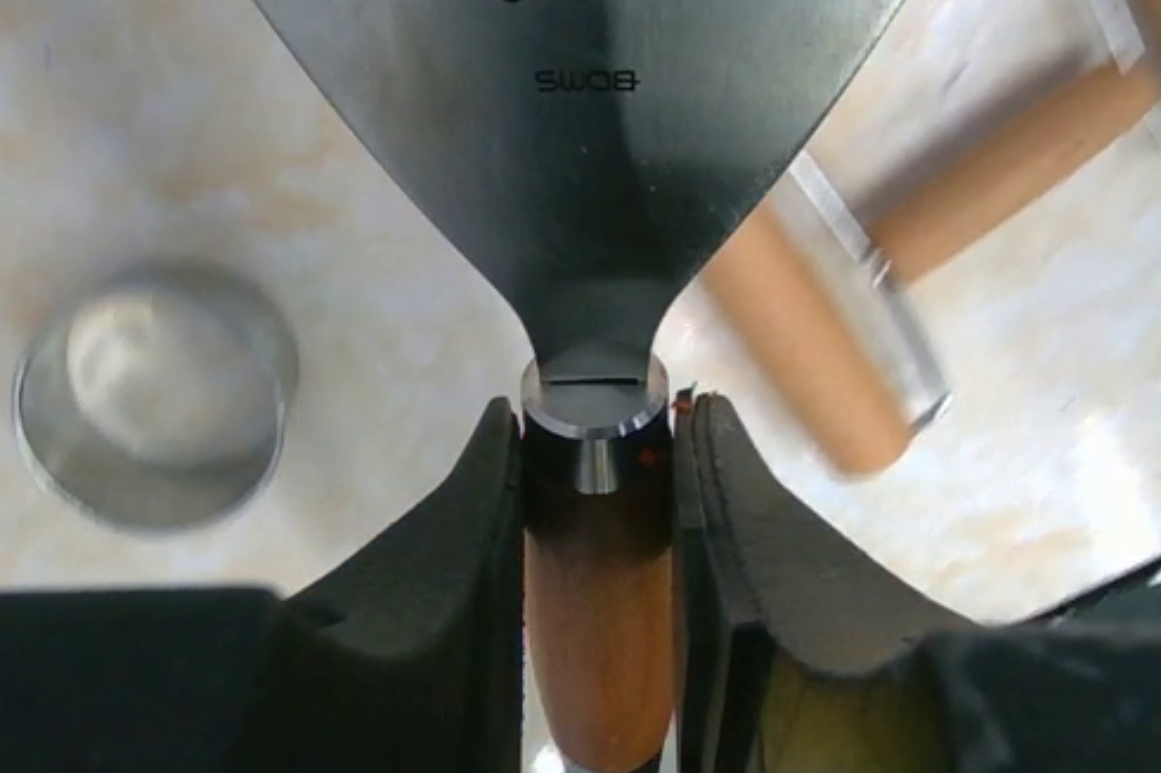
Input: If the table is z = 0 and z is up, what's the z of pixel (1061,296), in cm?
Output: 0
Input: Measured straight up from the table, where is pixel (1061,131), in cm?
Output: 2
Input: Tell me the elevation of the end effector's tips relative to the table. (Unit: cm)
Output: 16
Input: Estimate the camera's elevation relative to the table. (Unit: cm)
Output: 29
